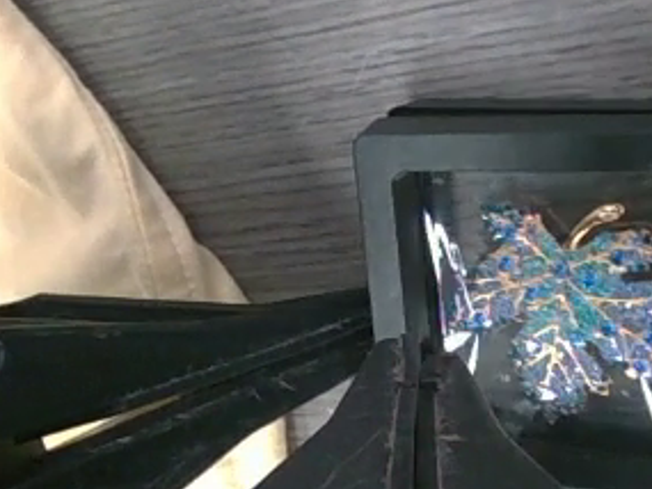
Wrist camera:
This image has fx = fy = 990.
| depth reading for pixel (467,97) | 175 millimetres |
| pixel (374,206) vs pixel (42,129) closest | Pixel (374,206) |
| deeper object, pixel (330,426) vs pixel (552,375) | Pixel (552,375) |
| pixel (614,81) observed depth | 161 millimetres |
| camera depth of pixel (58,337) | 155 millimetres |
